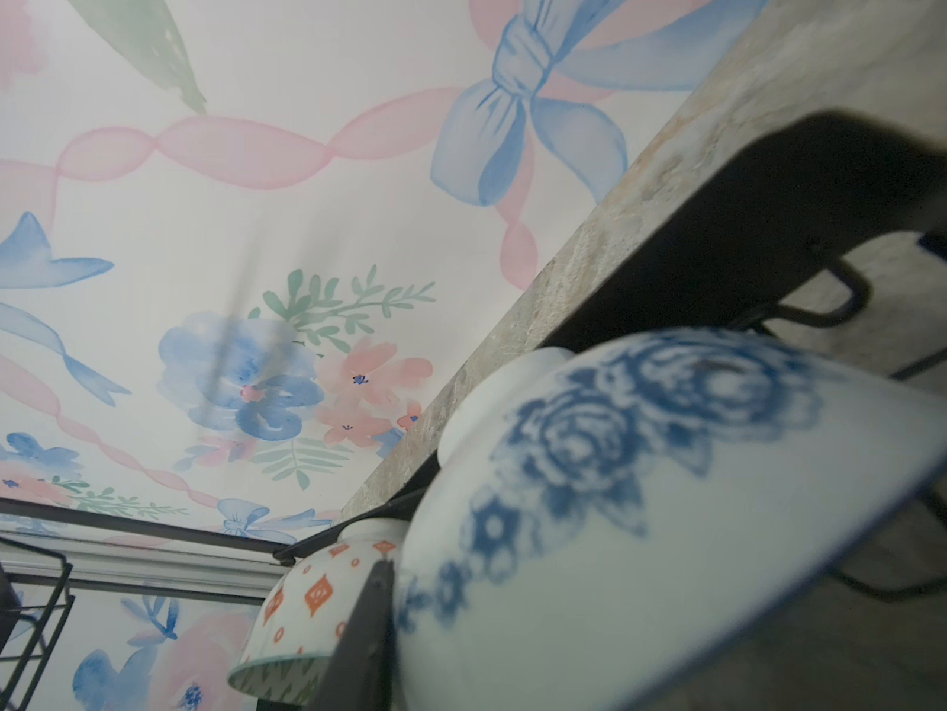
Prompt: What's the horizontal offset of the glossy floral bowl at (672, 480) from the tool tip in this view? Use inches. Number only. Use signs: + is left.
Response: -1.3

